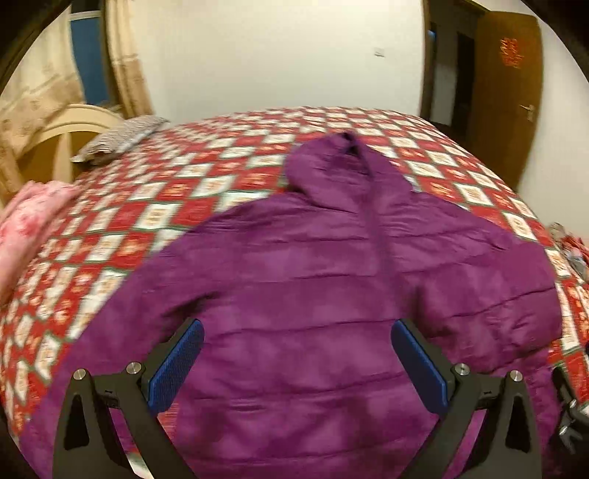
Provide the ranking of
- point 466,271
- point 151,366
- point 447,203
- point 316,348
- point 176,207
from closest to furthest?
point 151,366 < point 316,348 < point 466,271 < point 447,203 < point 176,207

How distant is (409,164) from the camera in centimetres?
47.0

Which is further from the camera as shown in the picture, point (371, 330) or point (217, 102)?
point (217, 102)

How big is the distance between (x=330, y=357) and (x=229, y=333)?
9.2cm

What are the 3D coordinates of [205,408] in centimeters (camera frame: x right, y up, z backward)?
(-7.4, -12.6, -14.3)

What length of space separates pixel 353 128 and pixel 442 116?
366.8 centimetres

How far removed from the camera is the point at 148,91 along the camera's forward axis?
47.77 inches

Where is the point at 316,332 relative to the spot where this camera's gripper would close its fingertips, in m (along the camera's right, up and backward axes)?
(0.017, -0.034, -0.062)

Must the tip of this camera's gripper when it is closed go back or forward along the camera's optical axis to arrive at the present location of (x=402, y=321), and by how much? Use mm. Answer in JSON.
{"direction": "back", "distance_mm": 32}

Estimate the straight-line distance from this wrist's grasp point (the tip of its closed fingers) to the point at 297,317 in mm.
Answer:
78

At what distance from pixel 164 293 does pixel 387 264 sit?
0.808ft

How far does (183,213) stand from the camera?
380mm

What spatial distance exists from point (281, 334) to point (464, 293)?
0.20 metres

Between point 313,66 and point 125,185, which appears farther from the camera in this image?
point 313,66

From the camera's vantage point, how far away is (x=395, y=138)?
608 millimetres

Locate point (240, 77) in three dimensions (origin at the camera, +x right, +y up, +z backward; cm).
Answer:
(-47.2, 149.4, -145.2)

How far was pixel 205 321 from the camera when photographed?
0.20 meters

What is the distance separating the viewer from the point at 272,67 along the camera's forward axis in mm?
1407

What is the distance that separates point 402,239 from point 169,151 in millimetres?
817

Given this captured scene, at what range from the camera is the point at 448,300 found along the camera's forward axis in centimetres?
19.7

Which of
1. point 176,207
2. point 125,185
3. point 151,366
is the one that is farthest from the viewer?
point 125,185

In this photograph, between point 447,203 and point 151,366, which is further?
point 447,203

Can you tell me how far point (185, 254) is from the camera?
26.3 cm

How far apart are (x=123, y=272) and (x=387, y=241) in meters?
0.40

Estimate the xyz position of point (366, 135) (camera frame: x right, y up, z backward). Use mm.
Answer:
(223, 378, -627)

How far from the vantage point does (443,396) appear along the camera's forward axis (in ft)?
0.18

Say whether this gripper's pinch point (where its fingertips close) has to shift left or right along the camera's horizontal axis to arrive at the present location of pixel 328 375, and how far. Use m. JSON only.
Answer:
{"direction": "right", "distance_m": 0.026}
